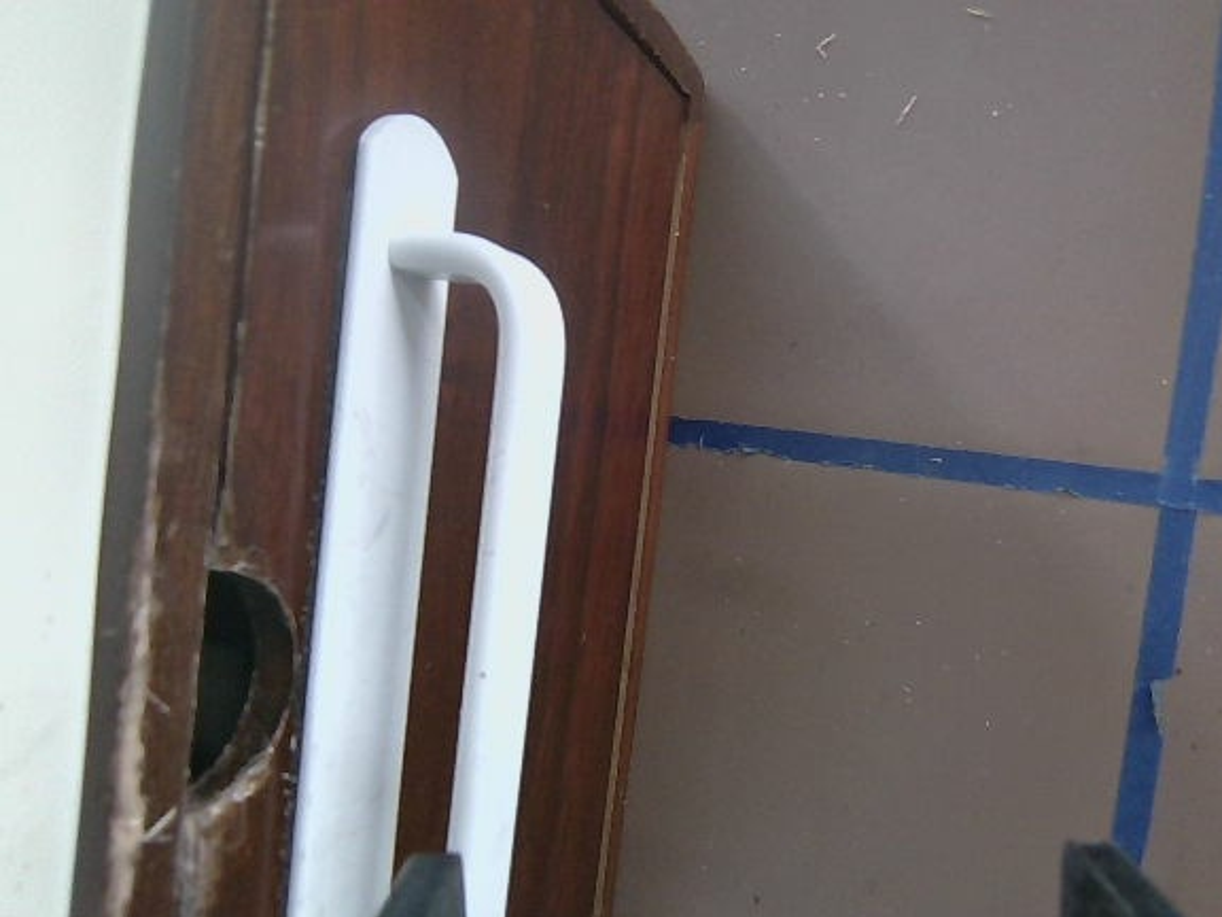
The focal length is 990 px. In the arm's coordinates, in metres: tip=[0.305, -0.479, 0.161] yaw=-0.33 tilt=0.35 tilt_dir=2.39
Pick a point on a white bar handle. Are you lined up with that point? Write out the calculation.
White bar handle: pixel (408, 179)
Where the gripper would land: (889, 710)
Offset right in the image ≈ -0.060 m
Offset up in the image ≈ 0.121 m
Image right, in the arm's axes = (cos(yaw), sin(yaw)) = (cos(-0.33), sin(-0.33)) = (0.946, -0.324)
Image up, in the arm's axes = (-sin(yaw), cos(yaw)) = (0.324, 0.946)
Move = offset right * image right + offset up * image up = -0.060 * (0.946, -0.324) + 0.121 * (0.324, 0.946) = (-0.018, 0.134) m
New position = tip + move = (0.305, -0.479) + (-0.018, 0.134) = (0.287, -0.345) m
Length of the move = sqrt((-0.018)^2 + 0.134^2) = 0.135 m
Lined up (within 0.02 m)? 0.135 >= 0.02, so no
